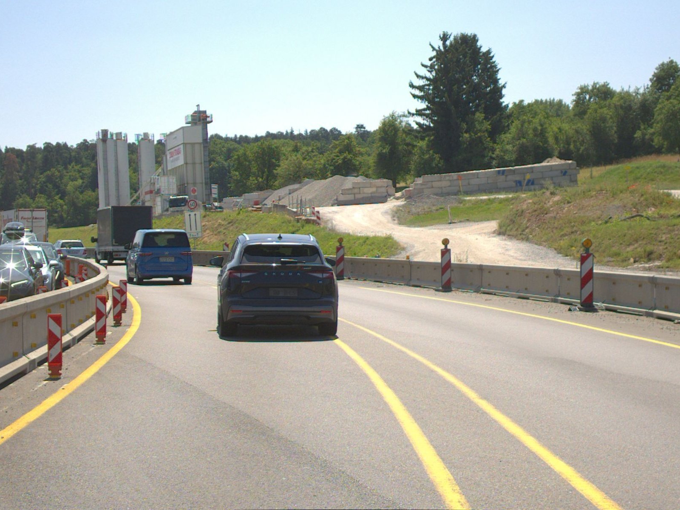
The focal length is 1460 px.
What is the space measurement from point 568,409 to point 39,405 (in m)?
4.82

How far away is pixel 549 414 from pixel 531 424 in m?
0.81

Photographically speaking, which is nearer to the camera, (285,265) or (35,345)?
(35,345)

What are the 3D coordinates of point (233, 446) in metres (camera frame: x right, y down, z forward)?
(-0.78, 1.40, 10.69)

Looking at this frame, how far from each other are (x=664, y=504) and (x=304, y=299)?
42.8ft

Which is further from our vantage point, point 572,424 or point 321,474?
point 572,424

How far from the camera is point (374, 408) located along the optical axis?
13.1 meters

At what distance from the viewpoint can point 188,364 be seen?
17567mm

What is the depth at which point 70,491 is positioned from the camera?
891cm

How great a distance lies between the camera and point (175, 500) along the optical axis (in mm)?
8484

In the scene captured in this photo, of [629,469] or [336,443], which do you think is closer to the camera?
[629,469]

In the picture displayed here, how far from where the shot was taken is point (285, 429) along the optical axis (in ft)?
37.7

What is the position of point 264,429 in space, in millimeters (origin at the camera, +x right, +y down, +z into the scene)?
(-593, 1370, 11478)

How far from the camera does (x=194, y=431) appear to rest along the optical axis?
38.4ft

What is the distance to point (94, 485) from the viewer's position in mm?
9080

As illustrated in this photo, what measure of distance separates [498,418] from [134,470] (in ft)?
12.8

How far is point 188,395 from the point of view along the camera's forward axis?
14.2 meters

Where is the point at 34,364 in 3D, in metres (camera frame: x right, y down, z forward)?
(-3.36, 1.20, 16.00)

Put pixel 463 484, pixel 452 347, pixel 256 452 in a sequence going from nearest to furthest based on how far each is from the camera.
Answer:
1. pixel 463 484
2. pixel 256 452
3. pixel 452 347

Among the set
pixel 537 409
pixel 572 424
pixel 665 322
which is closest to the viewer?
pixel 572 424

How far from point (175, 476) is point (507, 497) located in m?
2.17

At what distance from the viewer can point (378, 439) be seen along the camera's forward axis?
11154 mm

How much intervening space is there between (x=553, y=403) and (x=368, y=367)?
13.1 ft
